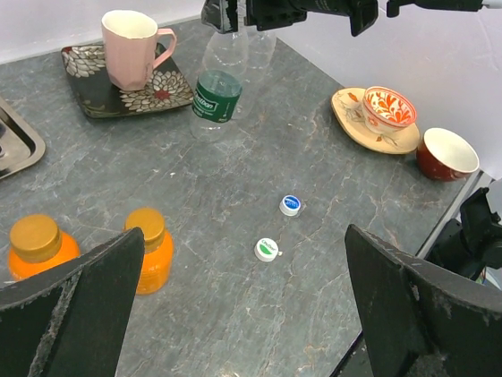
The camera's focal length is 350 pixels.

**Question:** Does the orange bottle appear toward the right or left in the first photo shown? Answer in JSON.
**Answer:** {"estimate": "left"}

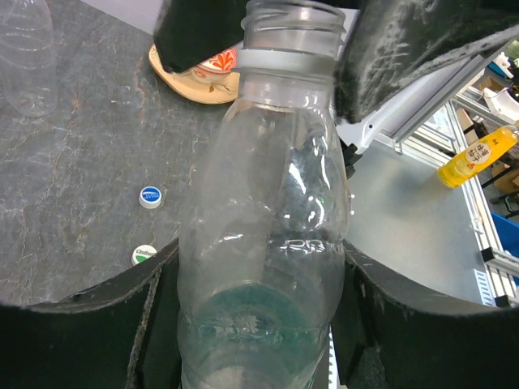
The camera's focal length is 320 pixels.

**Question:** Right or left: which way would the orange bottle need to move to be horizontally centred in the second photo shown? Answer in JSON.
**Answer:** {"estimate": "left"}

